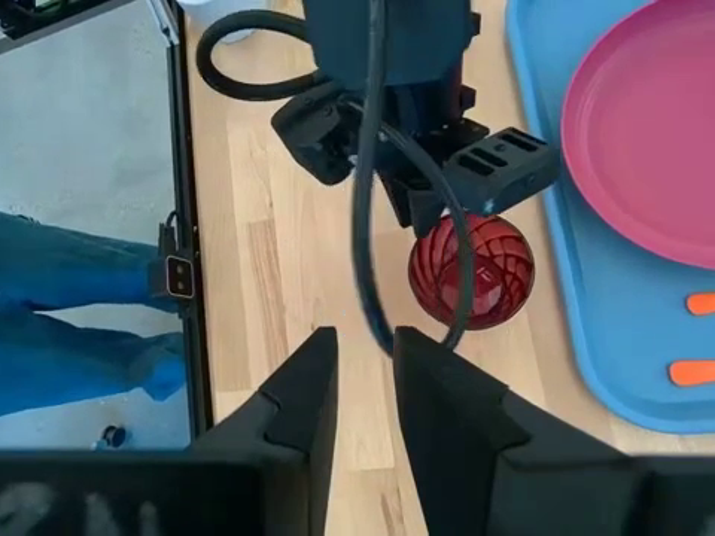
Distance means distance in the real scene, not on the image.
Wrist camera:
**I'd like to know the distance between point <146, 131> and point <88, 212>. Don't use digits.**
thirty-five centimetres

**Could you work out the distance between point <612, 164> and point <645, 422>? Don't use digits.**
twenty-two centimetres

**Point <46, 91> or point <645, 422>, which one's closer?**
point <645, 422>

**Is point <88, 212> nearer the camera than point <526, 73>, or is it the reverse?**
point <526, 73>

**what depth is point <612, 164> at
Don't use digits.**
forty-four centimetres

